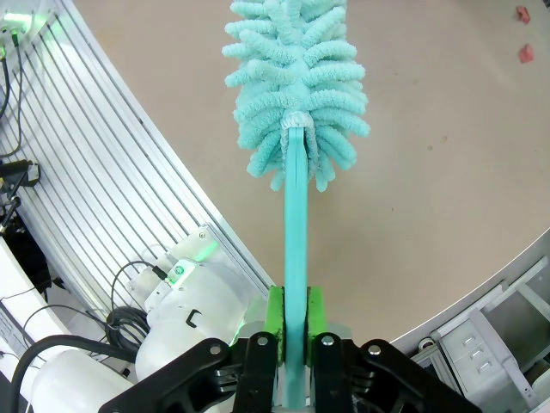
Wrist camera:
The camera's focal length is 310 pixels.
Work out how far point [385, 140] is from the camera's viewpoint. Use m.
Roughly 0.339m.
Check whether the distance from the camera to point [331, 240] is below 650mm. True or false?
true
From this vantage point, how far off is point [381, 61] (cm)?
31.2cm or so.
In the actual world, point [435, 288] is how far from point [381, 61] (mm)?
Roughly 299mm.
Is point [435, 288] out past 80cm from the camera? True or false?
false
